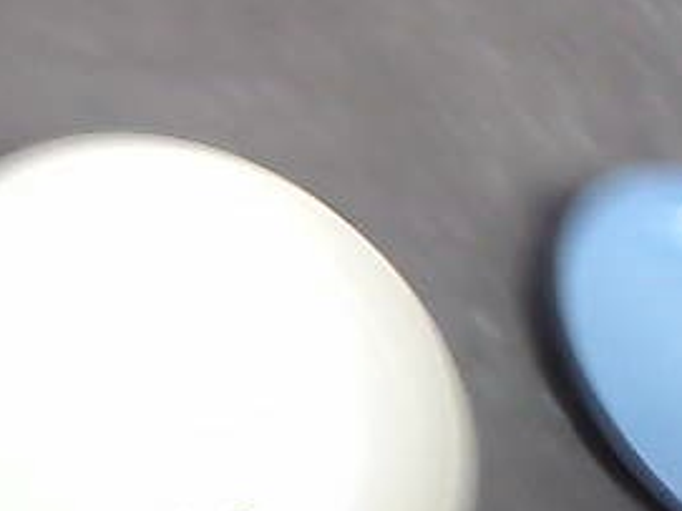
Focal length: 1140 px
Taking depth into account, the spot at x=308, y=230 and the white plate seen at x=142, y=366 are 9cm apart.
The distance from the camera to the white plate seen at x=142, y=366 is 40cm.
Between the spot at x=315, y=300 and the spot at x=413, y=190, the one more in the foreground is the spot at x=315, y=300.
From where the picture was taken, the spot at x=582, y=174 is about 57cm away.
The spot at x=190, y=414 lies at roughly 39cm from the camera.
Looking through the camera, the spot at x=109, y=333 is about 40cm away.
